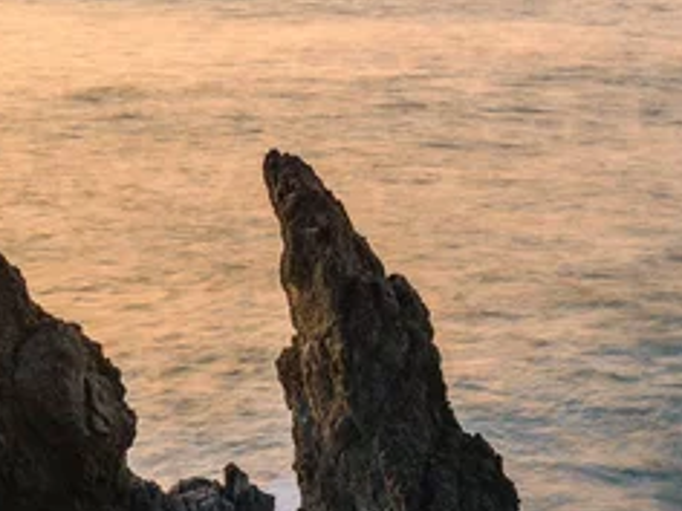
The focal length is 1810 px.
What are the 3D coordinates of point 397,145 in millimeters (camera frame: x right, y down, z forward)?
(1818, -3556, 58759)

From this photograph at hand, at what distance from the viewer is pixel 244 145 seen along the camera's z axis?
5756cm

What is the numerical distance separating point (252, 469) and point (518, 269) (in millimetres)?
15460

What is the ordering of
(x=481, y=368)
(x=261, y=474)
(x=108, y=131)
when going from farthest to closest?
(x=108, y=131)
(x=481, y=368)
(x=261, y=474)

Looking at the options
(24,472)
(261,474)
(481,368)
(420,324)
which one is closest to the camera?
(24,472)

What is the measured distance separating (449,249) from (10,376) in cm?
3352

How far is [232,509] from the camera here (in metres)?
13.6

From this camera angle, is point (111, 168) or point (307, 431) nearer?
point (307, 431)

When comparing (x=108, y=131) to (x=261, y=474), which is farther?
(x=108, y=131)

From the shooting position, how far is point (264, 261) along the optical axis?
4455cm

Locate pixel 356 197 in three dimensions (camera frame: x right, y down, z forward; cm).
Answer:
(44, -163, 5122)

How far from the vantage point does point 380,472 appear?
15511 mm

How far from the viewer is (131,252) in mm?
44828

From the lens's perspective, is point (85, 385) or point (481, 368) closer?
point (85, 385)

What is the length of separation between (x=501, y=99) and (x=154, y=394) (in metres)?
36.4

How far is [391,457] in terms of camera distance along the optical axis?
1552cm

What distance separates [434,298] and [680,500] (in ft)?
40.3

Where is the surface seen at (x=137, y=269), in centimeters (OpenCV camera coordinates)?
(-490, 35, 4337)

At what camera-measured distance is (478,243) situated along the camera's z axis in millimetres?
46617

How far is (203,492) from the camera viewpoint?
13736 millimetres

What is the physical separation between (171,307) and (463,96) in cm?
3026

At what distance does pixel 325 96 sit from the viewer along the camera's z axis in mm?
67304

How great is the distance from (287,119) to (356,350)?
47.0m
